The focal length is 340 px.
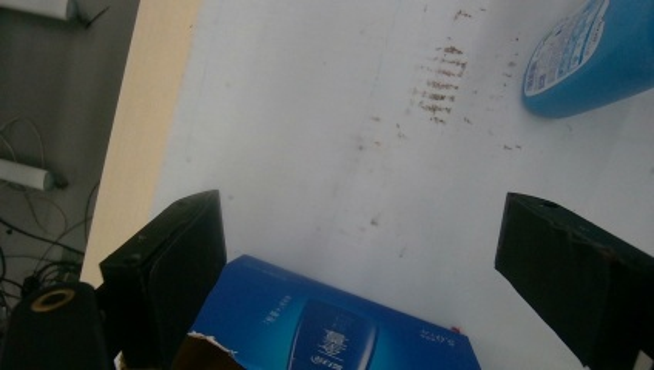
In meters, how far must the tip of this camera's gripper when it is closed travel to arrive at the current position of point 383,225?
0.231

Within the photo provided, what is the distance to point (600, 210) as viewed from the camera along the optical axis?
0.991 feet

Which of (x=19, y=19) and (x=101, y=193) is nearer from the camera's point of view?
(x=101, y=193)

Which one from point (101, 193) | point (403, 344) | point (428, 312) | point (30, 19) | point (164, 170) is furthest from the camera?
point (30, 19)

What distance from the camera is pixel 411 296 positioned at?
337mm

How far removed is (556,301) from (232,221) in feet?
1.093

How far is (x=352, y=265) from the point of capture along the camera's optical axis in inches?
13.59

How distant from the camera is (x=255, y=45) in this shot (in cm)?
34.7

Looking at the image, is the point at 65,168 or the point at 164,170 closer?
the point at 164,170

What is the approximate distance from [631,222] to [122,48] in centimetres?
136.4

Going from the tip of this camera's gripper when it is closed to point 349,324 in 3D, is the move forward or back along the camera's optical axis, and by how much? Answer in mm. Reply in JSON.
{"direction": "forward", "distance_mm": 170}

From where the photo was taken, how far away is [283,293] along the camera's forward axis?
0.301m

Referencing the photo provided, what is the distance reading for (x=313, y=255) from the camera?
352 millimetres

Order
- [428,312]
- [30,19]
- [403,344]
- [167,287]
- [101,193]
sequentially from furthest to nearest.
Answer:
[30,19] > [101,193] > [428,312] > [403,344] > [167,287]

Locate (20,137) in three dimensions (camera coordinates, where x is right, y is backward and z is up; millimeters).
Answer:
(-1135, -1235, 174)

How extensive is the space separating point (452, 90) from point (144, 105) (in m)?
0.342

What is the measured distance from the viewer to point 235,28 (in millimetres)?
349

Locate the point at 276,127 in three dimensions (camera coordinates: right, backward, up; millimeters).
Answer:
(-51, -349, 60)

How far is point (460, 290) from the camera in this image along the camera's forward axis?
32.8 cm

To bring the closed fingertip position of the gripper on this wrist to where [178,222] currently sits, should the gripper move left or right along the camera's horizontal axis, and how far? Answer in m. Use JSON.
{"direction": "left", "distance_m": 0.044}

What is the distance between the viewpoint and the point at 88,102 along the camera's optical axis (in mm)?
1169

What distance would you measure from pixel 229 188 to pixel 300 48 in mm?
165

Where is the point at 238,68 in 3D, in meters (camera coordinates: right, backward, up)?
(-0.092, -0.352, 0.123)

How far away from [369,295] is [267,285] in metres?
0.107

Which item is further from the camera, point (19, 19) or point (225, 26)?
point (19, 19)

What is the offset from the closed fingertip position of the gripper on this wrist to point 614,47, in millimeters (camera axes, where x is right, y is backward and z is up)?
(149, -71, 83)

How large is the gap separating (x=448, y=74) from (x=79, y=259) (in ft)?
4.748
